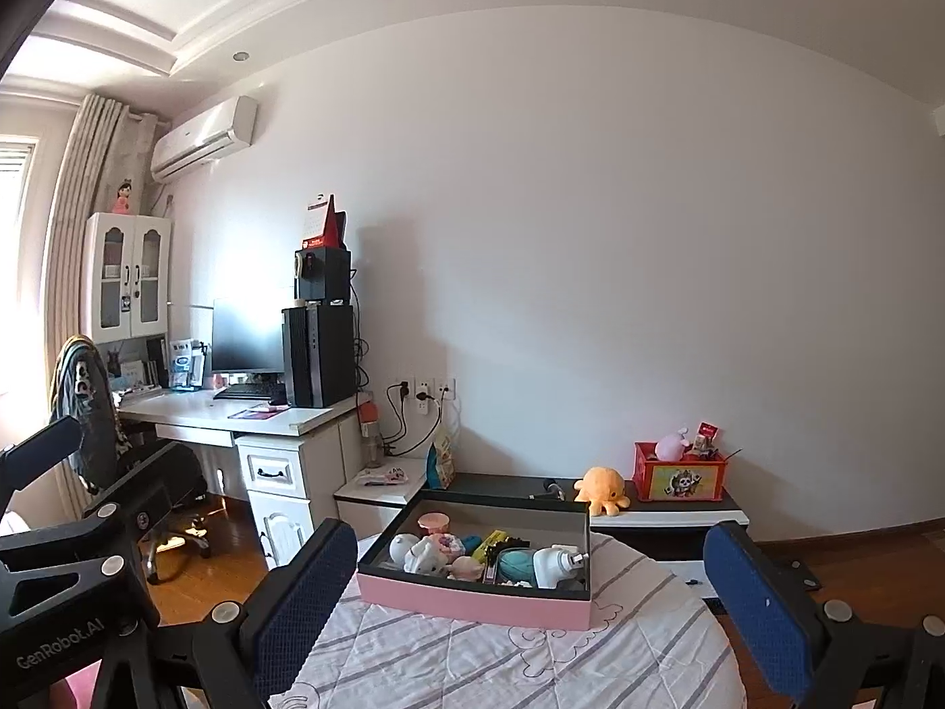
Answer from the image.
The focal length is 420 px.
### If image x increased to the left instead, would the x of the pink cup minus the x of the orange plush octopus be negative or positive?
positive

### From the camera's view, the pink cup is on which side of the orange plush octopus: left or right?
left

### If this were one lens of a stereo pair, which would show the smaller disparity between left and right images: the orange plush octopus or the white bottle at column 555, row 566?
the orange plush octopus

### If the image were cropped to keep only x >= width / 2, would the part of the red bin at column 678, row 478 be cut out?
no

